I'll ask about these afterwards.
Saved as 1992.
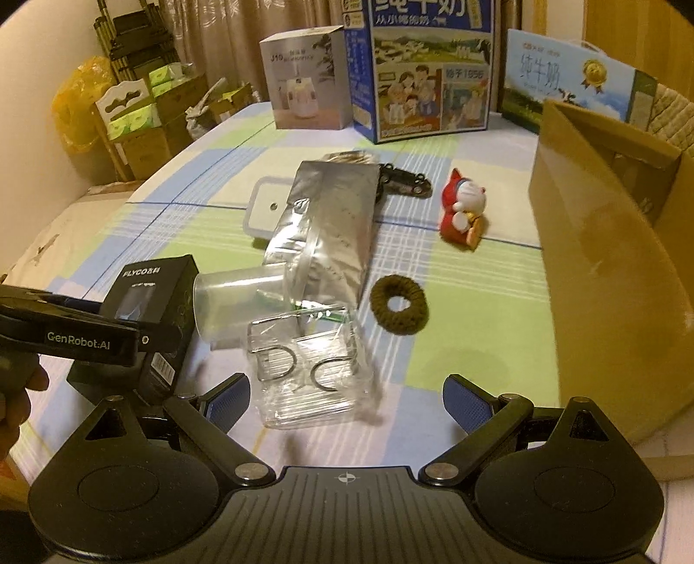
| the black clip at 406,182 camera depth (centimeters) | 34.4 |
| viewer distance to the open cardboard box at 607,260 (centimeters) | 13.8 |
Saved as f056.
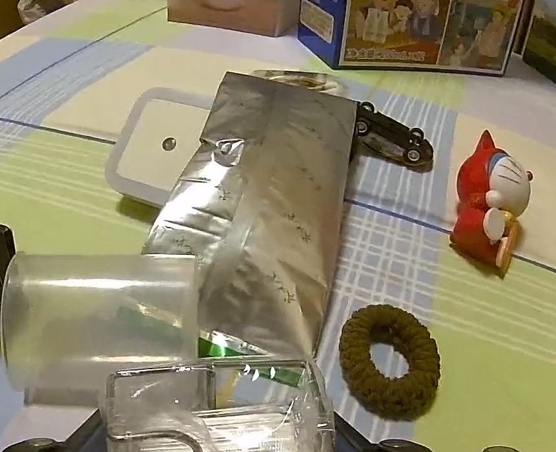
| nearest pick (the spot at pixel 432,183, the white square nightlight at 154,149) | white square nightlight at 154,149 |
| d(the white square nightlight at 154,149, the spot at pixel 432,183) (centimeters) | 17.7 |
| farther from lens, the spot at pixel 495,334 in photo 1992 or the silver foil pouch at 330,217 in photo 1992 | silver foil pouch at 330,217 in photo 1992 |
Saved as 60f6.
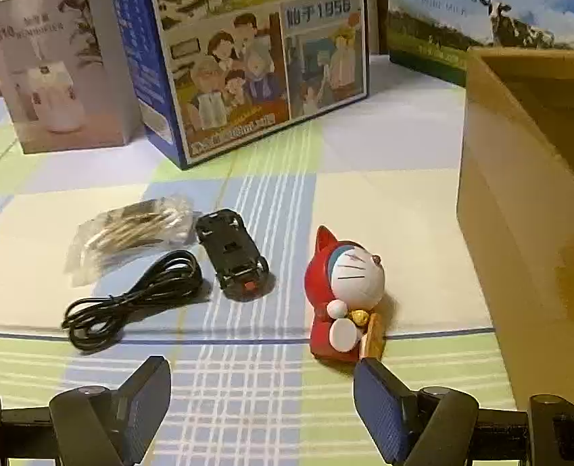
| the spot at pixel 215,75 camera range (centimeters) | 41.5 |
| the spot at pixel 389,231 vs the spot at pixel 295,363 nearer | spot at pixel 295,363 |
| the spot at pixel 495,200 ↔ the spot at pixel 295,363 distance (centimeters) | 14.2 |
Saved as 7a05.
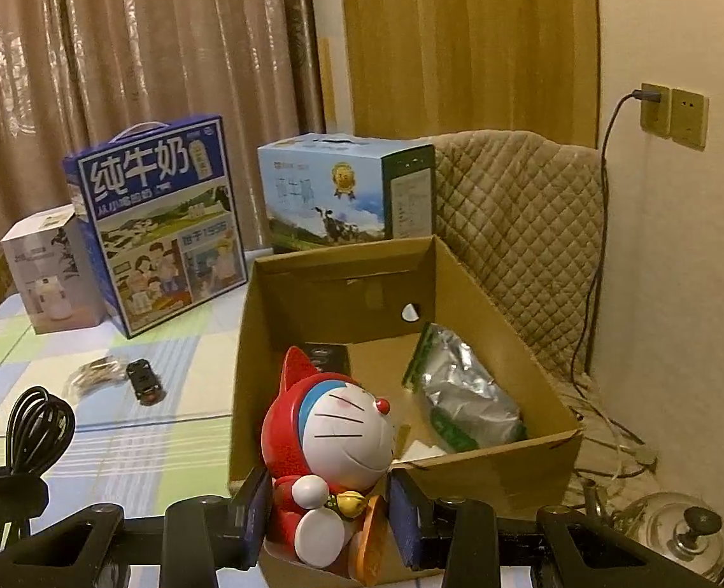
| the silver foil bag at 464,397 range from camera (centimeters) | 38.7 |
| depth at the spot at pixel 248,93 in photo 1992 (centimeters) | 102.7 |
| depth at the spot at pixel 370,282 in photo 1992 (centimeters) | 27.3 |
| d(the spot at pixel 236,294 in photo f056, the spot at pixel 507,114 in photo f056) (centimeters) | 35.5 |
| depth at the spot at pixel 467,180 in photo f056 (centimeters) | 26.6 |
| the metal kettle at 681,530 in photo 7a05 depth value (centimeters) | 44.1 |
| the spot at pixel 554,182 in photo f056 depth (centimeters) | 33.9 |
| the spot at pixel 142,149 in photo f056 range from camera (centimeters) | 25.1 |
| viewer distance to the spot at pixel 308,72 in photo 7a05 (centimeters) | 148.3 |
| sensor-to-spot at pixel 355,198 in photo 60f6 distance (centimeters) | 39.2 |
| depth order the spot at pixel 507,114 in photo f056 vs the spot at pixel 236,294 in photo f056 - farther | spot at pixel 507,114 in photo f056 |
